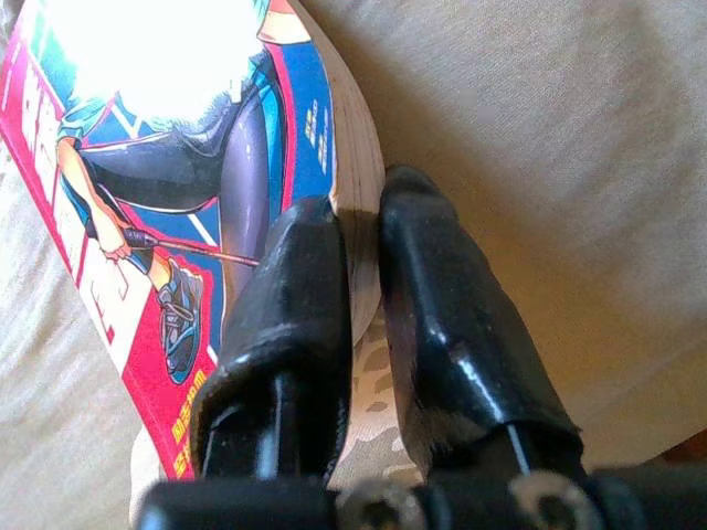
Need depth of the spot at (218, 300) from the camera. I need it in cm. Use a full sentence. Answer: Along the camera's viewing axis, the spot at (218, 300) is 13.3 cm out.
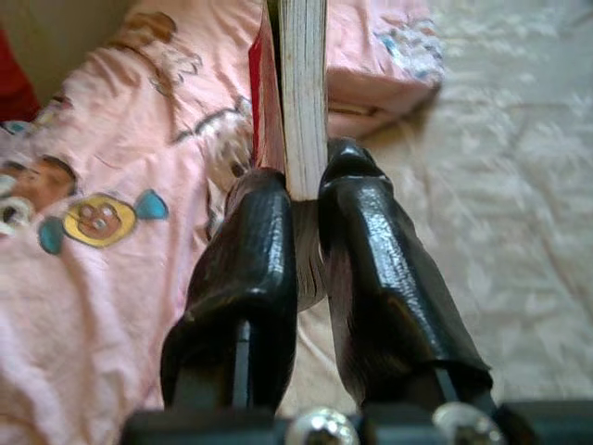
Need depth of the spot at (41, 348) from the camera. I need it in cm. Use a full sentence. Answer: Along the camera's viewing axis, the spot at (41, 348) is 34.5 cm out.
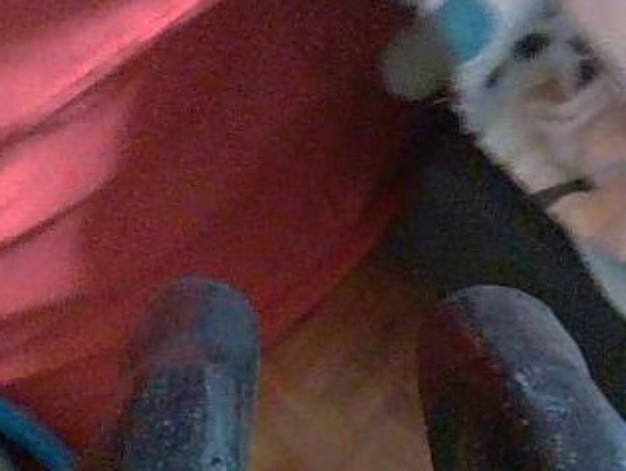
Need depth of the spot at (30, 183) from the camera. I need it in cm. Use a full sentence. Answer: Along the camera's viewing axis, the spot at (30, 183) is 33.4 cm out.
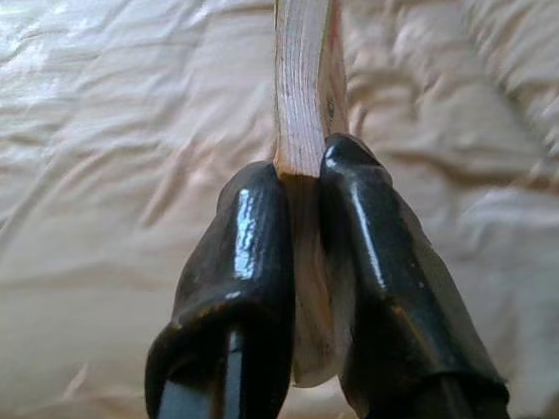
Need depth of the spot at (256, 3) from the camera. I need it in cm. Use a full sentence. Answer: Along the camera's viewing axis, the spot at (256, 3) is 62.6 cm out.
